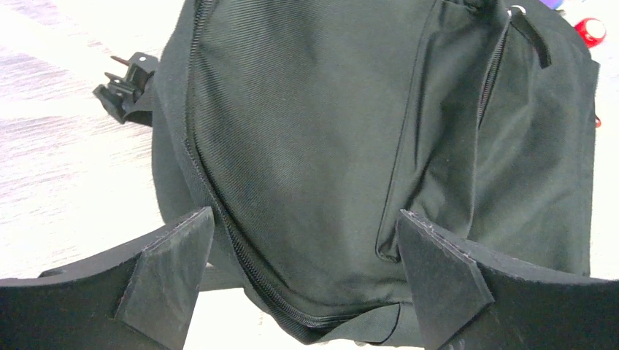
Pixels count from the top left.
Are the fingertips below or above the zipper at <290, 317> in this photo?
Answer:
above
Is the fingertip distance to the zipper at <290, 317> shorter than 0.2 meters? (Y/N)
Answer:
Y
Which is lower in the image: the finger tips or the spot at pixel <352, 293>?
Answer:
the spot at pixel <352, 293>
